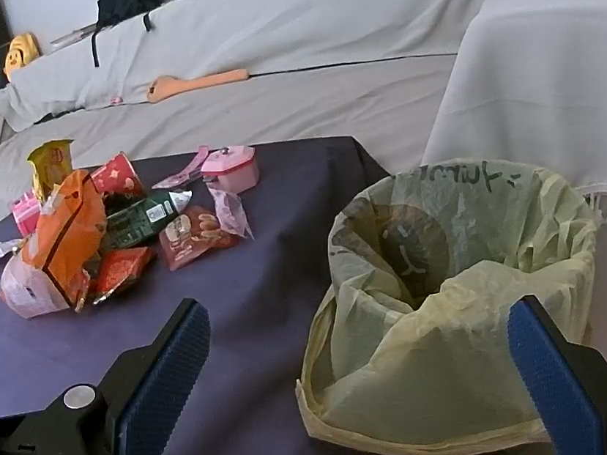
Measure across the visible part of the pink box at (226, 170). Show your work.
Real size ≈ 6.5 cm
Edge pixels: (201, 170), (258, 170)
Apparent size = 258 − 201 = 57 px
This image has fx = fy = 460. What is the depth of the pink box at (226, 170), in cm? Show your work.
Distance from the camera = focal length × real size ÷ apparent size = 460 × 6.5 ÷ 57 = 52.5 cm
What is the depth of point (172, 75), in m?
1.336
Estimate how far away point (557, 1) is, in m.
0.380
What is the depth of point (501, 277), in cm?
28.9
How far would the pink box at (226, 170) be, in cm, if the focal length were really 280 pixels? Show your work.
Distance from the camera = focal length × real size ÷ apparent size = 280 × 6.5 ÷ 57 = 31.9 cm
